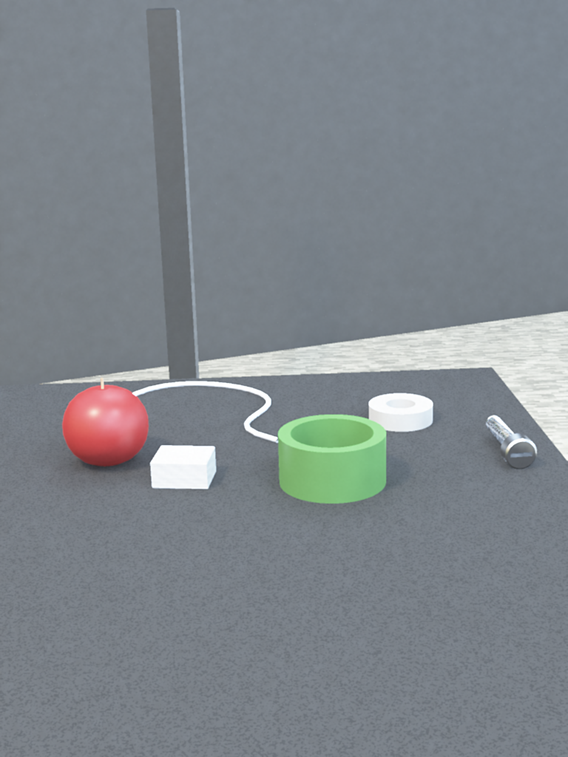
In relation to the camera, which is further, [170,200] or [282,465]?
[170,200]

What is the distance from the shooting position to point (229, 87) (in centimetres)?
365.5

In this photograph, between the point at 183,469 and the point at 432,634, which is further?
the point at 183,469

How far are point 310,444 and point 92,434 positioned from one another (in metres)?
0.205

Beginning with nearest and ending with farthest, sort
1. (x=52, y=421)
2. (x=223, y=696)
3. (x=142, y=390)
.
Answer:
(x=223, y=696) < (x=52, y=421) < (x=142, y=390)

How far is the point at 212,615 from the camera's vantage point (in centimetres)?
72.7

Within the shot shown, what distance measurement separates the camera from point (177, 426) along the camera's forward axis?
1.101m

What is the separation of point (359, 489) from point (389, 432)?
175 millimetres

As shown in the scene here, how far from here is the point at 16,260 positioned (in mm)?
3536

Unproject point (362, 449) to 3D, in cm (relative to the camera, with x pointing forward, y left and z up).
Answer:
(89.4, -6.8, -6.1)

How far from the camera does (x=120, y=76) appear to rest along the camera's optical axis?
3.502 m

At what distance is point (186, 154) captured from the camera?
241.4cm

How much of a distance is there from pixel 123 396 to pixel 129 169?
2751 mm

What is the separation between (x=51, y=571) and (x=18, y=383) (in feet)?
9.712

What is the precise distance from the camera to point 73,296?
143.50 inches

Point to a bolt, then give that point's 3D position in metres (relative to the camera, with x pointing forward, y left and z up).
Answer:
[512,444], at (0.955, -0.213, -0.061)

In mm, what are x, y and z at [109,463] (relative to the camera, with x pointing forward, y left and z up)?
(981, 166, -82)

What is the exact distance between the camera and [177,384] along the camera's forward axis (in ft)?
4.045
